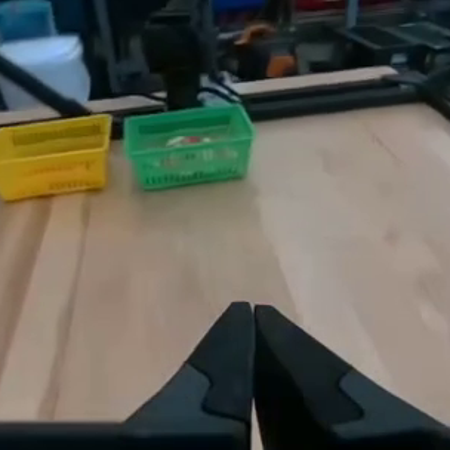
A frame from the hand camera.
From where the picture was taken, the green basket is about 21.2 inches away.
The estimated width of the green basket is 5.5 inches.
